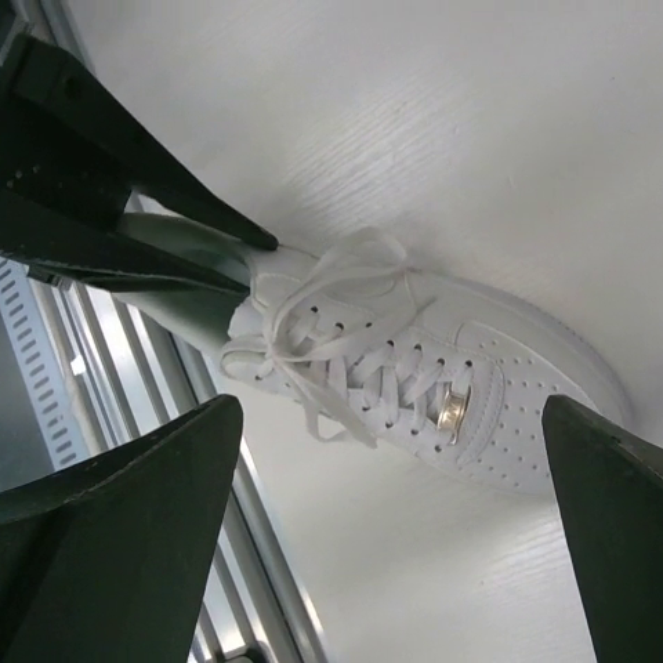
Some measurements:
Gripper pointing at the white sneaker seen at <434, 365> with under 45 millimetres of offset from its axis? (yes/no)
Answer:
No.
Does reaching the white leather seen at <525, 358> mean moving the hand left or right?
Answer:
Right.
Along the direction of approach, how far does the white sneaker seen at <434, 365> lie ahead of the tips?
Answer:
71 millimetres.
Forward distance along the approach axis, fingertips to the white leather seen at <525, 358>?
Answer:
75 millimetres.
